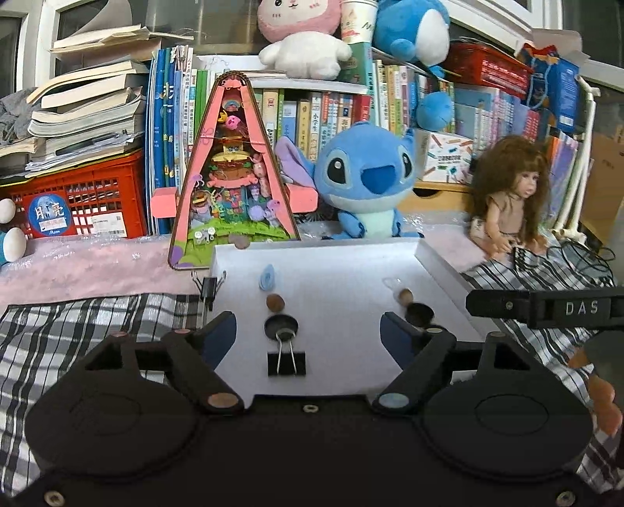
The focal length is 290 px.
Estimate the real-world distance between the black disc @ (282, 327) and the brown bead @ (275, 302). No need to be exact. ~3 cm.
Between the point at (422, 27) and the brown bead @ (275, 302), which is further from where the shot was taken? The point at (422, 27).
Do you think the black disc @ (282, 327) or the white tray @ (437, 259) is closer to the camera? The black disc.
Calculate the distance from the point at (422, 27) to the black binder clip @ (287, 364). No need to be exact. ~58 cm.
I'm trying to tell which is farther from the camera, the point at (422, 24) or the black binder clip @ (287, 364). The point at (422, 24).
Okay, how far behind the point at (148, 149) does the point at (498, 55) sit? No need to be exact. ~6 cm.
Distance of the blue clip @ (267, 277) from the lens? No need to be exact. ~34 cm.
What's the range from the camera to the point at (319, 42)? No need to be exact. ~42 cm.
